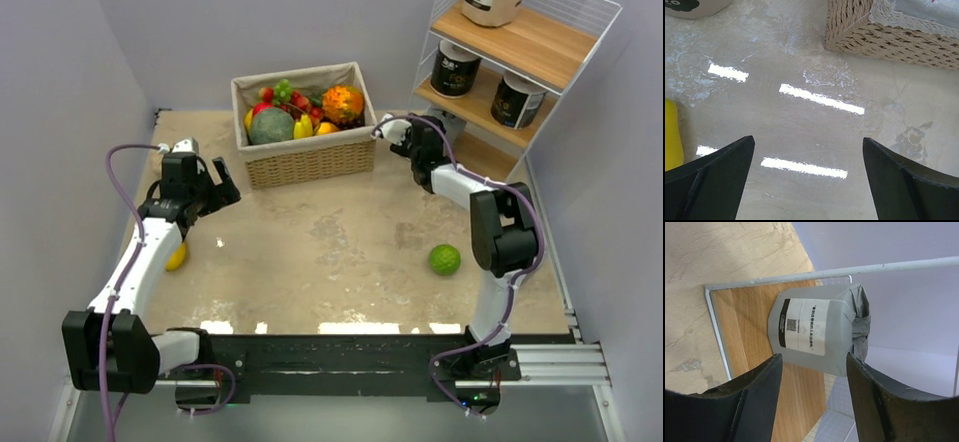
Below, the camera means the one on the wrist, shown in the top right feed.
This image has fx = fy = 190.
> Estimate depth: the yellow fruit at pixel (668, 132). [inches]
Maybe 9 inches.
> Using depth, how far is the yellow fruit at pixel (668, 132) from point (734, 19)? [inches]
I get 7 inches.
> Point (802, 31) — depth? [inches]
About 11 inches.
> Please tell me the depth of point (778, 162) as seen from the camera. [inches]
Estimated at 11 inches.
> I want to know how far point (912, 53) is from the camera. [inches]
I'd estimate 11 inches.
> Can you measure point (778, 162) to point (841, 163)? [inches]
It's about 4 inches.
